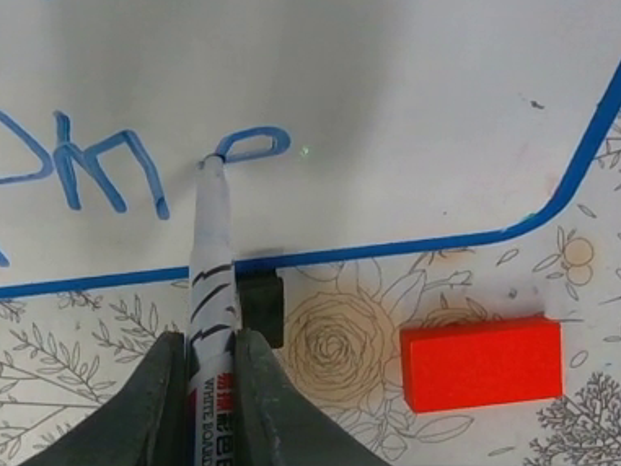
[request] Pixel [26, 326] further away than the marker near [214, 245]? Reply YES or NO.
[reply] YES.
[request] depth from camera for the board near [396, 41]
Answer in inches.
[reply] 6.0 inches.
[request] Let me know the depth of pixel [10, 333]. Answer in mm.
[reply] 228 millimeters.
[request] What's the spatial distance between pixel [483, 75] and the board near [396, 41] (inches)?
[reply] 0.9 inches.
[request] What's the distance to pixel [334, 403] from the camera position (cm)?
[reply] 24.6 centimeters.
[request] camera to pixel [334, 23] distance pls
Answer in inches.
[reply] 5.7 inches.
